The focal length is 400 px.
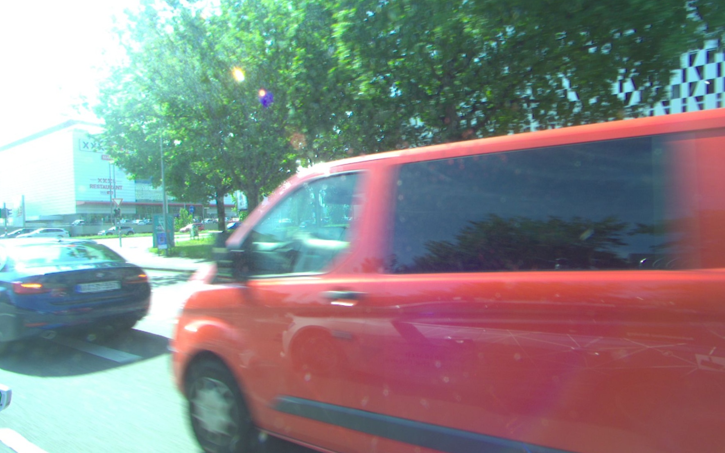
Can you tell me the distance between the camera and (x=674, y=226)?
4.87 feet

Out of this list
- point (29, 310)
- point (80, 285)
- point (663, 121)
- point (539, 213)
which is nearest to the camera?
point (663, 121)

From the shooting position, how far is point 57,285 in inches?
193

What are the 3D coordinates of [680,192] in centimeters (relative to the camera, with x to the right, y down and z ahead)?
(115, -12, 144)

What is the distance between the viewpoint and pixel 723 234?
140 centimetres

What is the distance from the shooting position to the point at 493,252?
6.16 feet

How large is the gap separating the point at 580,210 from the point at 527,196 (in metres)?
0.49

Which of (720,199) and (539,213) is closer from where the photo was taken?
(720,199)

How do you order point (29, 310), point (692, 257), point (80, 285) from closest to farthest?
point (692, 257), point (29, 310), point (80, 285)

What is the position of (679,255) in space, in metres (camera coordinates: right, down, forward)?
(1.12, 0.10, 1.41)

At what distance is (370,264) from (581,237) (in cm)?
105

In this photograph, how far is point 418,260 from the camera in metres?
1.96

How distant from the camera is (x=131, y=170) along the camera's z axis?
2753cm

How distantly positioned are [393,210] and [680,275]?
1.22m

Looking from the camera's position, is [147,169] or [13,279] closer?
[13,279]

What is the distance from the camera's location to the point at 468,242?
1.94 metres

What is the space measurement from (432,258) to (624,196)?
102 centimetres

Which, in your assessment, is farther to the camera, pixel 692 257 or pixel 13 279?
pixel 13 279

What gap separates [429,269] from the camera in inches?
82.2

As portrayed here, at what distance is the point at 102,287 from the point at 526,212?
5.46 metres

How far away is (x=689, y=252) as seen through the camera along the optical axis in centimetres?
143

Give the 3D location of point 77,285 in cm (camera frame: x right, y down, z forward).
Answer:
(-360, 72, 511)

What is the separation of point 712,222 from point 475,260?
854 mm
